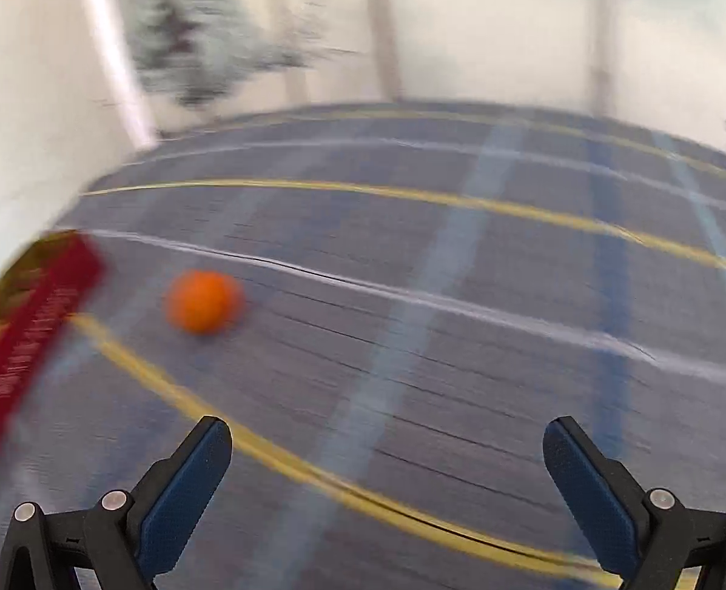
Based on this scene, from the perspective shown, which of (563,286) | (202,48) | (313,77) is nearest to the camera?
(563,286)

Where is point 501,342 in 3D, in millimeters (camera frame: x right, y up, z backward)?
(66, -22, -171)

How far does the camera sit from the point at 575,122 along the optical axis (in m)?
0.39

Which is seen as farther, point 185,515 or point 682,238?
point 682,238

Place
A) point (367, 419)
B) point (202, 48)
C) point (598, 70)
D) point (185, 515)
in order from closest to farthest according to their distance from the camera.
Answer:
point (185, 515)
point (367, 419)
point (598, 70)
point (202, 48)

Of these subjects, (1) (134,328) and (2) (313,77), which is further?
(2) (313,77)

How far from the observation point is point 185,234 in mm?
316

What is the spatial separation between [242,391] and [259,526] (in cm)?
7.0

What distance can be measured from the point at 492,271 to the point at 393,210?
99 mm

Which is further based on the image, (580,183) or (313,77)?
(313,77)

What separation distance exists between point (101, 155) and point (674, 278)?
2101 millimetres

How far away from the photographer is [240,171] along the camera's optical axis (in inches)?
15.94

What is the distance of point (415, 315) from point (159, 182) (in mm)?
453

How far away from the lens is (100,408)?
0.18m

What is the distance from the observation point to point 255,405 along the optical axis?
0.17 m

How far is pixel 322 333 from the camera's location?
0.20m

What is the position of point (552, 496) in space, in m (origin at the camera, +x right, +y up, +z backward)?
(0.070, -0.075, -0.112)

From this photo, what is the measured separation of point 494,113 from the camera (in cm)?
43.0

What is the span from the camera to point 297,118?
0.54 metres

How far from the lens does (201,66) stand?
1.21 meters

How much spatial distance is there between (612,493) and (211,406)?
0.566 ft

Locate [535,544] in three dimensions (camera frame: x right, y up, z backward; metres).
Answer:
(0.060, -0.088, -0.101)

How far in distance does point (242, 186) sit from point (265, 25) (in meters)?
1.05
